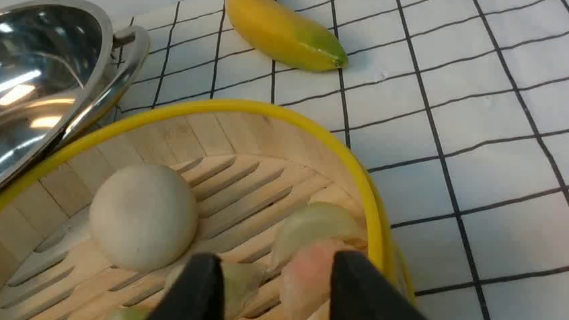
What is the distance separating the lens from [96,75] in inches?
14.50

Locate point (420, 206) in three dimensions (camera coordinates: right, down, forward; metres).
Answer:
(0.067, 0.023, 0.308)

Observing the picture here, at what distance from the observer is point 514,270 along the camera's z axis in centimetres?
26.9

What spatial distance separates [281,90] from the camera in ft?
1.364

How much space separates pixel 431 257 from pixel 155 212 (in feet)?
0.422

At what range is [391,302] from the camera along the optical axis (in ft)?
0.313

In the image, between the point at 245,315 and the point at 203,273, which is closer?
the point at 203,273

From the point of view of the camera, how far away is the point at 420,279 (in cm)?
28.1

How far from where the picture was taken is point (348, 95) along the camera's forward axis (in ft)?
1.273

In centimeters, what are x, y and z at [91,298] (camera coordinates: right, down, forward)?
(-9.5, 6.8, 29.8)

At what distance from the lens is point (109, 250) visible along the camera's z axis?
0.282m

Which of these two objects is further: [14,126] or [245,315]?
[14,126]

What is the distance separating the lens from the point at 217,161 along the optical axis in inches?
13.42

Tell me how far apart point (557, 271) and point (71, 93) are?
14.19 inches

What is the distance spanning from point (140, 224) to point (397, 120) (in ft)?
0.533

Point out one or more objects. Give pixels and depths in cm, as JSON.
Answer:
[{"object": "steamer", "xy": [214, 134], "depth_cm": 33.4}]

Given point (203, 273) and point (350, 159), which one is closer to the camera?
point (203, 273)

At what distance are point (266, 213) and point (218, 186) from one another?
3.9 centimetres
